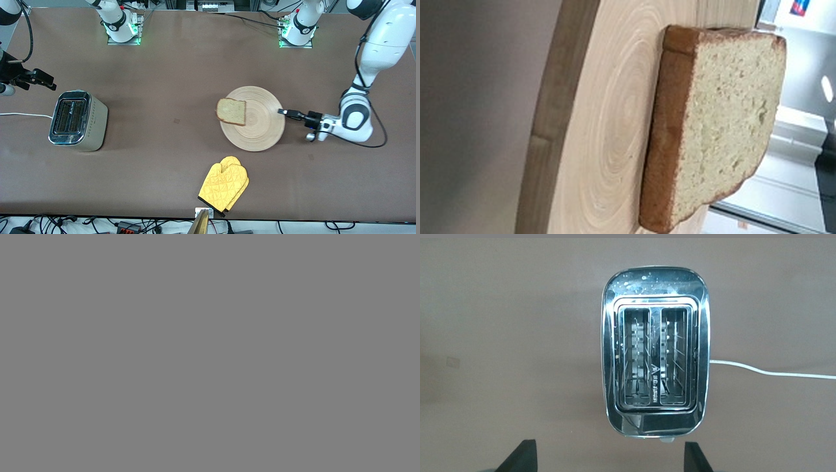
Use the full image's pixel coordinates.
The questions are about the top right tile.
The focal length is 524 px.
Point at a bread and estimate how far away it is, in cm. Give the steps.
Position in the image: (718, 128)
Opposite edges: (700, 206), (728, 29)
Apparent span = √((728 - 700)² + (206 - 29)²) = 179 px
Physical span ≈ 9.0 cm
Distance = focal length × physical span / apparent span = 524 × 9.0 / 179 = 26.3 cm
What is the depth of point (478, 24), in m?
0.32
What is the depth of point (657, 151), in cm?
23.5
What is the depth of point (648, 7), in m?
0.19
